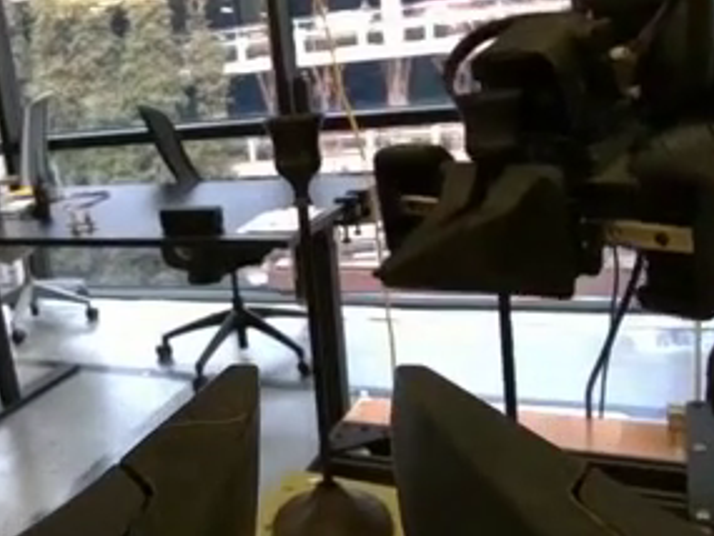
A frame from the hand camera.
Q1. Work out how far the spot at (x=279, y=3) is from the camera's viewpoint. Answer in a sentence.
A1. I'd estimate 3.39 m.

Q2. which is deeper the spot at (x=662, y=191) or the spot at (x=101, y=61)
Answer in a sentence.
A2. The spot at (x=101, y=61) is deeper.

Q3. What is the depth value of the spot at (x=334, y=359)? Answer in a sentence.
A3. The camera is 2.42 m from the spot at (x=334, y=359).

Q4. For this image, determine the depth of the spot at (x=374, y=61). Answer in a sentence.
A4. It's 3.41 m away.

Q5. Quick one: depth of the spot at (x=101, y=502)? Tell me briefly.
A5. Close to 0.07 m.

